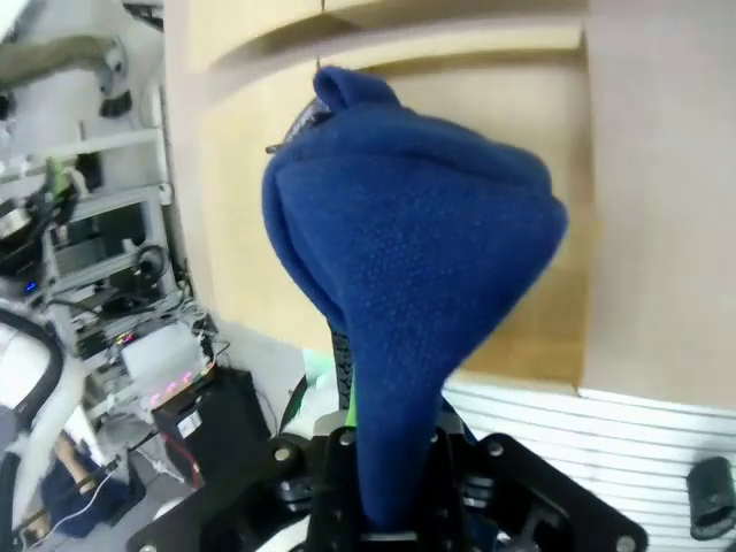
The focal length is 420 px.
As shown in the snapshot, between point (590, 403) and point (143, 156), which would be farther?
point (143, 156)

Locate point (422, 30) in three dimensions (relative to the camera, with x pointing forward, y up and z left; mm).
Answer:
(299, 212, -44)

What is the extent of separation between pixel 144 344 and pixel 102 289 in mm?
547

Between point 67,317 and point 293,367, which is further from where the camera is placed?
point 293,367

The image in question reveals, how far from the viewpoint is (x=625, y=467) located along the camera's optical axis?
47.7 centimetres

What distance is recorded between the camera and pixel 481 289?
77mm

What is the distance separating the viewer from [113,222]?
1.787 meters

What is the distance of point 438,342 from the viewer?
7.8 centimetres

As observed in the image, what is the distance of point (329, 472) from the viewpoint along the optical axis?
92 mm

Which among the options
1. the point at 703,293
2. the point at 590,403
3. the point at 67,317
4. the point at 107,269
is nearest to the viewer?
the point at 703,293

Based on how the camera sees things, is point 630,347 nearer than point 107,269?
Yes

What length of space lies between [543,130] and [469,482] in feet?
0.907

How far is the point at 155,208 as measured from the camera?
182.6cm

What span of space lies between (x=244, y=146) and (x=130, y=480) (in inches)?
100.63

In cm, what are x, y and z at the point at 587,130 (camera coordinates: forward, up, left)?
(26.9, 11.6, -16.5)

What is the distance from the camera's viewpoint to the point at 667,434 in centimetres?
43.4

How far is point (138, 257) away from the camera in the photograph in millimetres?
1820

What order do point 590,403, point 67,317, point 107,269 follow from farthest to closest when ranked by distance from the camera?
point 107,269
point 67,317
point 590,403

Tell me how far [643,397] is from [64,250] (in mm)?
2599

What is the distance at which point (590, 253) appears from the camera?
300 millimetres

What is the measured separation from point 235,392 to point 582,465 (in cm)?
183.7

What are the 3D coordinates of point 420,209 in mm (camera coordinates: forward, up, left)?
(77, 14, -10)

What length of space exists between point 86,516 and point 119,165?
6.771 ft
